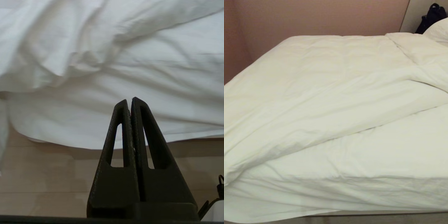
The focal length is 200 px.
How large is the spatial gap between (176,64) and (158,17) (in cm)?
9.4

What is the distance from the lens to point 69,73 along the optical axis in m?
0.322

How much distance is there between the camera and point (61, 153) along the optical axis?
84.0 centimetres

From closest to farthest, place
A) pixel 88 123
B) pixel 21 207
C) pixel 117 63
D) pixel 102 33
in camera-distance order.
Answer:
pixel 102 33, pixel 117 63, pixel 88 123, pixel 21 207

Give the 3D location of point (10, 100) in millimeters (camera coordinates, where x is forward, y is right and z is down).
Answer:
(466, -233, -26)

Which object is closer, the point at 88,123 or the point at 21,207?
the point at 88,123

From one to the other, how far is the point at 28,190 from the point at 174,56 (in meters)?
0.706

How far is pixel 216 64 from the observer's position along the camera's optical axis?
0.374 m

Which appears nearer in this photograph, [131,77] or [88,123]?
[131,77]

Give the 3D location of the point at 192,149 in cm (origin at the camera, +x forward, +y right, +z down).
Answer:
(82.5, 32.6, 15.4)

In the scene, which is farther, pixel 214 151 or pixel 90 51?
pixel 214 151

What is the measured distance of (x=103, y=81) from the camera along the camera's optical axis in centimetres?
41.3

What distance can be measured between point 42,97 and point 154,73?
0.808ft

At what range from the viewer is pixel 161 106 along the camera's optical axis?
0.453 m

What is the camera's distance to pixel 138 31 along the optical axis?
13.18 inches

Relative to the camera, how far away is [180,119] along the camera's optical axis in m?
0.480

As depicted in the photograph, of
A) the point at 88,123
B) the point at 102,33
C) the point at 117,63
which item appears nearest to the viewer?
the point at 102,33

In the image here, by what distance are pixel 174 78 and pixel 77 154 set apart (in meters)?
0.563

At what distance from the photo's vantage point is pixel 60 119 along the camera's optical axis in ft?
1.670

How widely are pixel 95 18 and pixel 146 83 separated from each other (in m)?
0.169

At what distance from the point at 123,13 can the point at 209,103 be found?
27.0 centimetres

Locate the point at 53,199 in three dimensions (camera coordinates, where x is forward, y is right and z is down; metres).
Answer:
(0.737, -0.214, 0.318)

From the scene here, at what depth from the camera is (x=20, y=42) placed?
24.8cm
